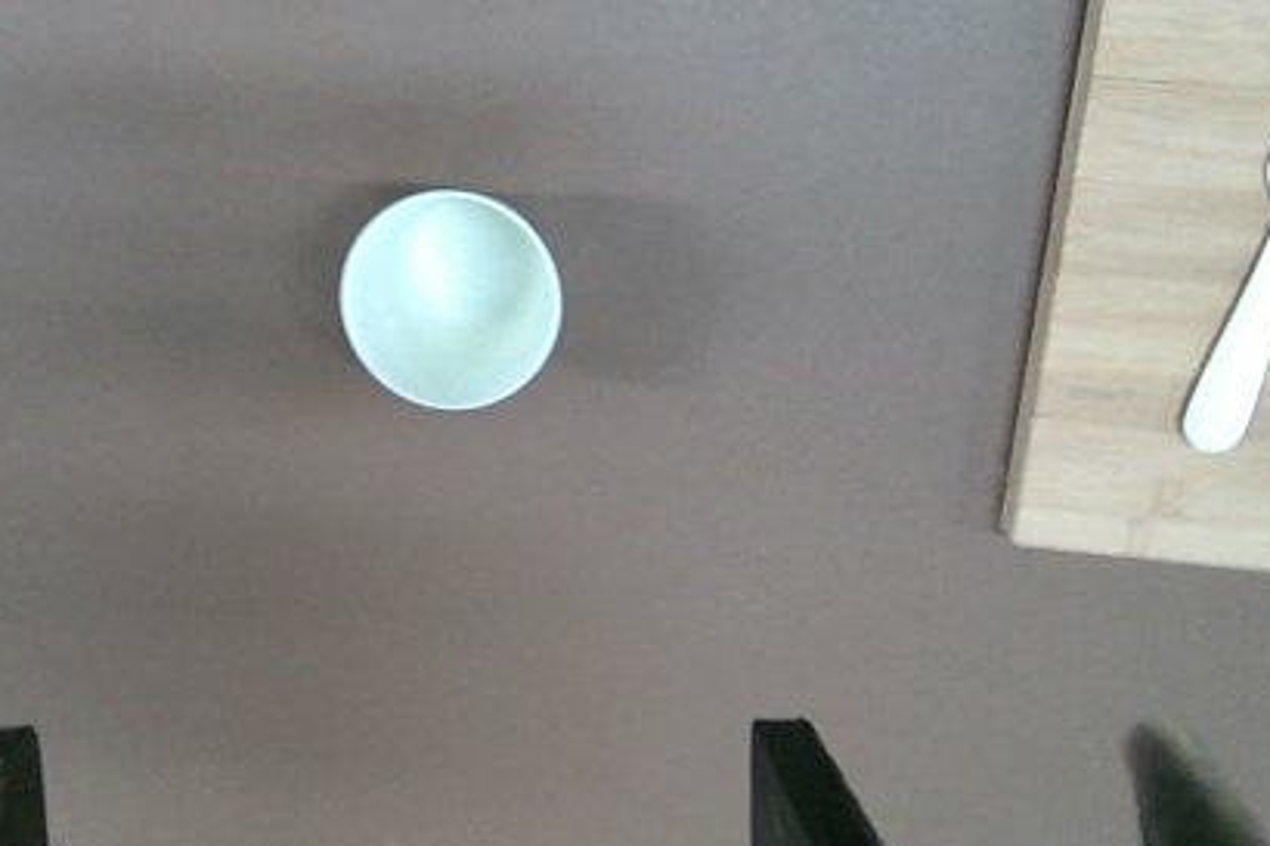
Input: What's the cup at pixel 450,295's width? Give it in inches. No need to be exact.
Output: about 3 inches
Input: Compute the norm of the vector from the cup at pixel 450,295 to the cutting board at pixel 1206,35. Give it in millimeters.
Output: about 296 millimeters
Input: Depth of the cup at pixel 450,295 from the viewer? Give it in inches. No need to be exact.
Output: about 19 inches
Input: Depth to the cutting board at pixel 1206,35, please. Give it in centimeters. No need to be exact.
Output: about 44 centimeters
